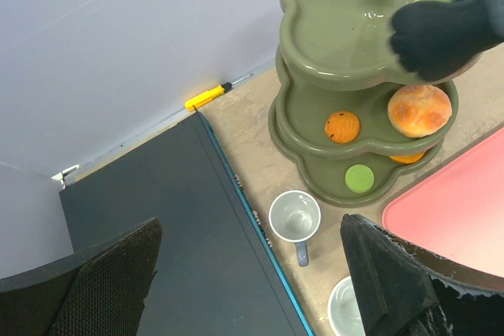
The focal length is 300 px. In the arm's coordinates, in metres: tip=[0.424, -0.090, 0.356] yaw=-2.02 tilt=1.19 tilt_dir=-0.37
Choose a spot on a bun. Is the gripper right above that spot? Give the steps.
Bun: pixel (418, 108)
Going straight down, the gripper lands at: (305, 259)
Gap right in the picture ≈ 0.139 m
Gap up in the picture ≈ 0.148 m
Picture right, in the arm's axes = (cos(yaw), sin(yaw)) = (cos(-2.02), sin(-2.02)) = (-0.434, -0.901)
Picture up, in the arm's axes = (-sin(yaw), cos(yaw)) = (0.901, -0.434)
Move = gap right × picture right + gap up × picture up = 0.139 × (-0.434, -0.901) + 0.148 × (0.901, -0.434) = (0.073, -0.189) m
Goal = tip + move = (0.424, -0.090) + (0.073, -0.189) = (0.497, -0.279) m
Length of the move = √(0.073² + (-0.189)²) = 0.203 m
Lined up (within 0.02 m)? 0.203 ≥ 0.02, so no
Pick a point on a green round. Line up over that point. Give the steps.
Green round: pixel (359, 173)
Going straight down, the gripper lands at: (305, 259)
Gap right in the picture ≈ 0.086 m
Gap up in the picture ≈ 0.132 m
Picture right, in the arm's axes = (cos(yaw), sin(yaw)) = (cos(-2.02), sin(-2.02)) = (-0.434, -0.901)
Picture up, in the arm's axes = (-sin(yaw), cos(yaw)) = (0.901, -0.434)
Move = gap right × picture right + gap up × picture up = 0.086 × (-0.434, -0.901) + 0.132 × (0.901, -0.434) = (0.082, -0.135) m
Goal = tip + move = (0.424, -0.090) + (0.082, -0.135) = (0.506, -0.225) m
Length of the move = √(0.082² + (-0.135)²) = 0.158 m
Lined up before moving (within 0.02 m)? 0.158 ≥ 0.02, so no
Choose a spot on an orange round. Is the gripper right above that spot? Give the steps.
Orange round: pixel (342, 125)
Going straight down, the gripper lands at: (305, 259)
Gap right in the picture ≈ 0.058 m
Gap up in the picture ≈ 0.148 m
Picture right, in the arm's axes = (cos(yaw), sin(yaw)) = (cos(-2.02), sin(-2.02)) = (-0.434, -0.901)
Picture up, in the arm's axes = (-sin(yaw), cos(yaw)) = (0.901, -0.434)
Move = gap right × picture right + gap up × picture up = 0.058 × (-0.434, -0.901) + 0.148 × (0.901, -0.434) = (0.108, -0.116) m
Goal = tip + move = (0.424, -0.090) + (0.108, -0.116) = (0.532, -0.206) m
Length of the move = √(0.108² + (-0.116)²) = 0.158 m
Lined up (within 0.02 m)? 0.158 ≥ 0.02, so no
